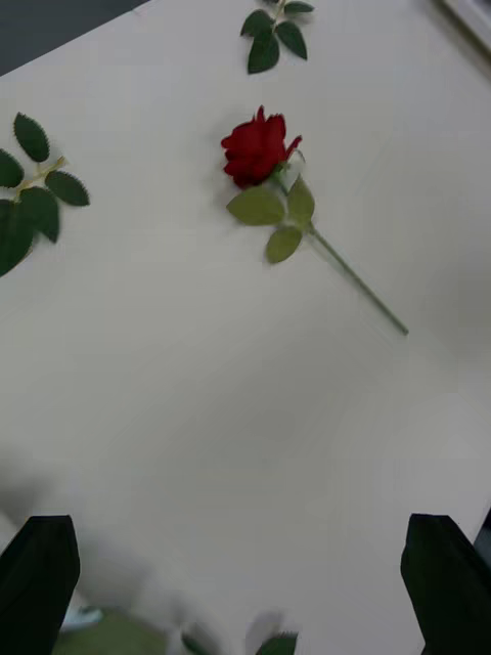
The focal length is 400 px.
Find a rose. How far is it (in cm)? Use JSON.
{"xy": [258, 146], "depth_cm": 42.1}
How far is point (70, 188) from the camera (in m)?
0.401
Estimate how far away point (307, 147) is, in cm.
51.3
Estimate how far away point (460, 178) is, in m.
0.593
